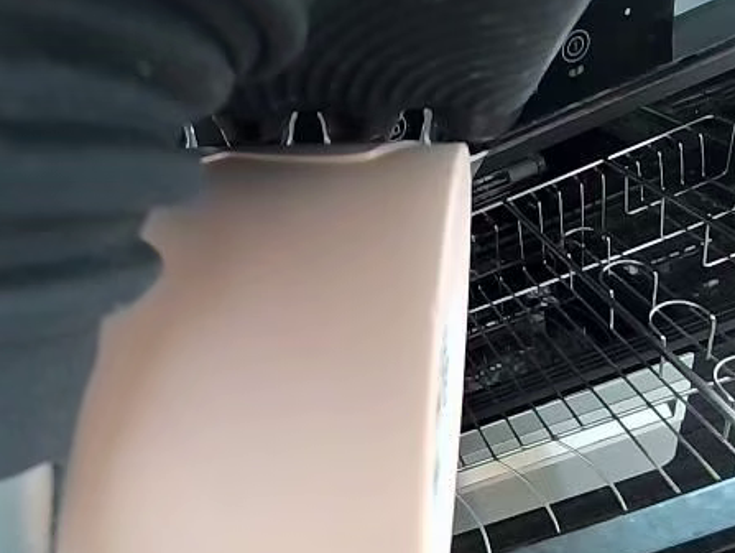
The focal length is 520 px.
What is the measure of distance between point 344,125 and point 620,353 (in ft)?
1.583

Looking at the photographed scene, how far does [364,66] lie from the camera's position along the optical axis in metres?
0.080

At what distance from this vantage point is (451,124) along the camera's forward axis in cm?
9.8

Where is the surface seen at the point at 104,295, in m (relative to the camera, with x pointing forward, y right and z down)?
(0.057, -0.030, 0.002)

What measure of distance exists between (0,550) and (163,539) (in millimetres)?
20

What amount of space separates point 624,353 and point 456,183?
0.485m

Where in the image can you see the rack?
[625, 328]

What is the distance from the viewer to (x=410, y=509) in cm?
6.6

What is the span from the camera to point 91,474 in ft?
0.222

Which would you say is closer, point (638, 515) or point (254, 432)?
point (254, 432)

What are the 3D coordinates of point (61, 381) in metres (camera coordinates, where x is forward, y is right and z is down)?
(0.056, -0.036, 0.012)

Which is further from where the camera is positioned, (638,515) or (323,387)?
(638,515)

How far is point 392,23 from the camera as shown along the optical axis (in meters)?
0.073

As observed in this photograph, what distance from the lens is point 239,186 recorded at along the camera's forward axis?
0.254ft

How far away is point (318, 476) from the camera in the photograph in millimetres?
66

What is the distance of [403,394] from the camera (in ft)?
0.222

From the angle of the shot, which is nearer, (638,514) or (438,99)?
(438,99)

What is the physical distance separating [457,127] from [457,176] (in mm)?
22
